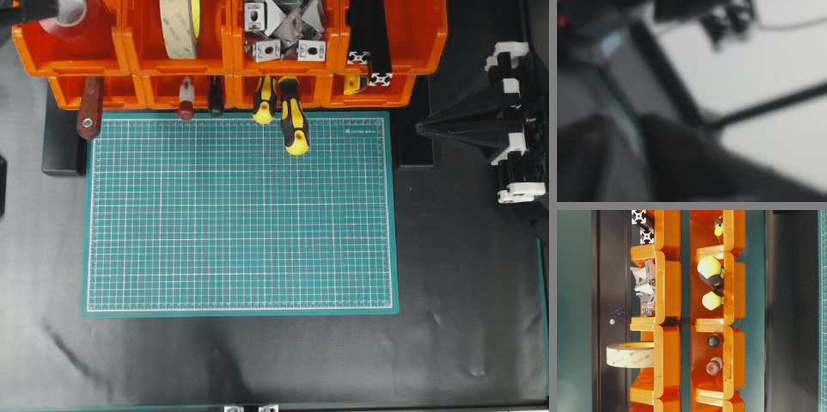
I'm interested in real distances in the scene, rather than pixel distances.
Operator: For the log: distance between the spot at pixel (675, 101) and the spot at pixel (681, 110)? Answer in a sentence.
Robot: The distance of the spot at pixel (675, 101) from the spot at pixel (681, 110) is about 2.0 centimetres.
Operator: For the log: distance between the spot at pixel (626, 3) and the spot at pixel (568, 99)? Answer in a sentence.
Robot: The distance of the spot at pixel (626, 3) from the spot at pixel (568, 99) is about 14.7 centimetres.
Operator: For the log: distance between the spot at pixel (579, 18) and the spot at pixel (578, 8)? Answer in a sentence.
Robot: The distance of the spot at pixel (579, 18) from the spot at pixel (578, 8) is about 1.5 centimetres.
Operator: Which one is closer to the lens, the spot at pixel (675, 101) or the spot at pixel (579, 18), in this image? Answer in a sentence.
Robot: In the comparison between the spot at pixel (675, 101) and the spot at pixel (579, 18), the closer to the camera is the spot at pixel (579, 18).
Operator: Depth of the spot at pixel (568, 99) from the viewer? Answer in a sentence.
Robot: Seen from the camera, the spot at pixel (568, 99) lies at a depth of 79.0 centimetres.
